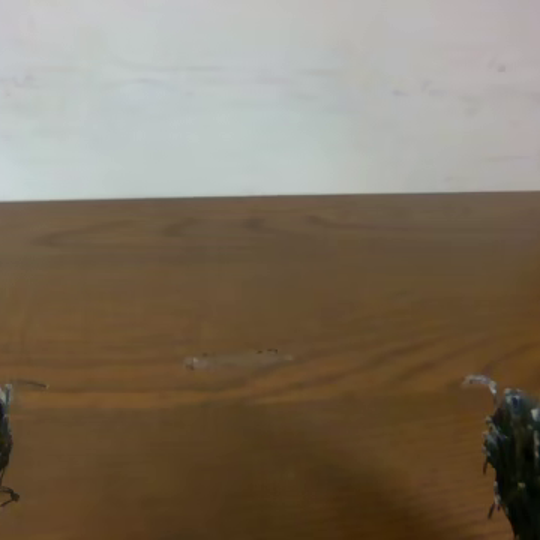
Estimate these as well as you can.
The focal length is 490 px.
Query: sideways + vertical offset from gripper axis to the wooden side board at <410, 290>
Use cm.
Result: Right by 16.1cm / down by 13.8cm
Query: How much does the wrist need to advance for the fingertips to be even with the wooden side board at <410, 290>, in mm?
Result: 338mm
